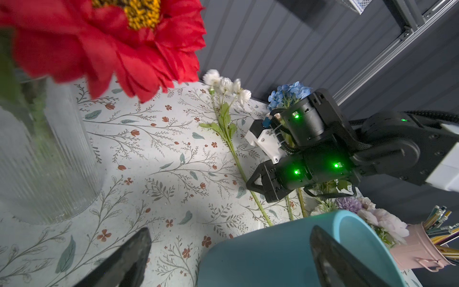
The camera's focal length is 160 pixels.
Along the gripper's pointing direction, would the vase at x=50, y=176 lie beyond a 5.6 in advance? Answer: No
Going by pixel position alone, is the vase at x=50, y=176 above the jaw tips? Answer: Yes.
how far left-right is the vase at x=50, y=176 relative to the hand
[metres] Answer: 0.165 m to the left.
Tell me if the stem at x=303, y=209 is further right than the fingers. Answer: Yes
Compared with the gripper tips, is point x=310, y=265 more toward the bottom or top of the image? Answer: Point x=310, y=265 is closer to the bottom edge than the gripper tips.
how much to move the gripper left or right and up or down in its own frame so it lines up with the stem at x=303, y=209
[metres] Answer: The gripper should go 0.195 m to the right and 0.241 m down.
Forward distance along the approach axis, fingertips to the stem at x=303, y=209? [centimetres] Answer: 23.6 cm more.
